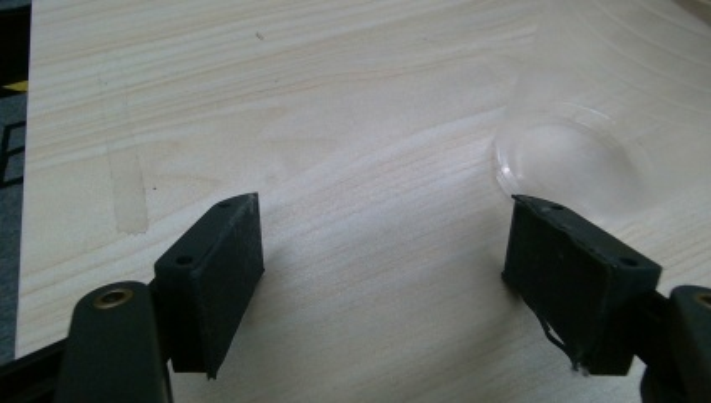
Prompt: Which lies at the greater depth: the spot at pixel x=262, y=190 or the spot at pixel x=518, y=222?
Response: spot at pixel x=262, y=190

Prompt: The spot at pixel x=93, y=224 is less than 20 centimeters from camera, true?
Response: Yes.

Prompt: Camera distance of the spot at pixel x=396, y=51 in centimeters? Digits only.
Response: 15.0

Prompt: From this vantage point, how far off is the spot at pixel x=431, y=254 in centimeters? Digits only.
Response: 10.6

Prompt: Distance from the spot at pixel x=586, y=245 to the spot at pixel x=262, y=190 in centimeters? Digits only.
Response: 8.9

